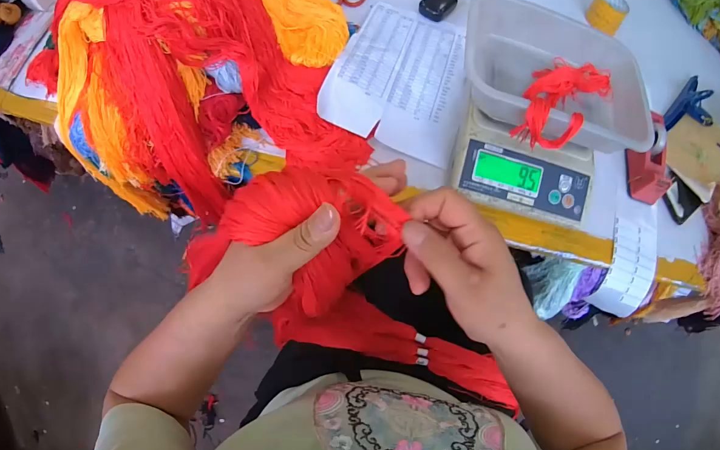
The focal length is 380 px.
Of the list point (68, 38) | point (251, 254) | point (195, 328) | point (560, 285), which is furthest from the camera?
point (560, 285)

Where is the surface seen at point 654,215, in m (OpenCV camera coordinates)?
(0.487, -0.002, 0.481)

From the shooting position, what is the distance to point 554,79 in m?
0.444

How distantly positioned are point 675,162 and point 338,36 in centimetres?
65.2

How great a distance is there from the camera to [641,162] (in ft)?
1.538

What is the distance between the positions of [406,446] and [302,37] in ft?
1.715

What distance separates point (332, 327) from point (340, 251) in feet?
0.980

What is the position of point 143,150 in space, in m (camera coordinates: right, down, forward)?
(-0.310, -0.101, 0.467)

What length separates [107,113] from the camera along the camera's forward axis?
1.379ft

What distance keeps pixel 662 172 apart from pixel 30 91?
45.89 inches

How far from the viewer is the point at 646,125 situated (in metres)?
0.375

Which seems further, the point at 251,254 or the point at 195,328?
the point at 195,328

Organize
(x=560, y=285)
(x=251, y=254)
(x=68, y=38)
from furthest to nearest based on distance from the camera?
(x=560, y=285), (x=68, y=38), (x=251, y=254)

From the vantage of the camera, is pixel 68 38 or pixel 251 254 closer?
pixel 251 254

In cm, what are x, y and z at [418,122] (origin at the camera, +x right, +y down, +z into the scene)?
(8.4, -14.5, 51.9)

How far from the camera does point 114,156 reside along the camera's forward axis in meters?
0.456

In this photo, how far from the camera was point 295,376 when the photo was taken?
0.522 metres

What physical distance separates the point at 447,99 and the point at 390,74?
0.094 m

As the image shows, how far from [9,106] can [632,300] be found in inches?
47.33

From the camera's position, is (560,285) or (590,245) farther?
(560,285)

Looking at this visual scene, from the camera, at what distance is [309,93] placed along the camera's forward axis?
497 mm

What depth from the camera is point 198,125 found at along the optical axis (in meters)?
0.457

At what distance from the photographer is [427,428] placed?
0.240 metres
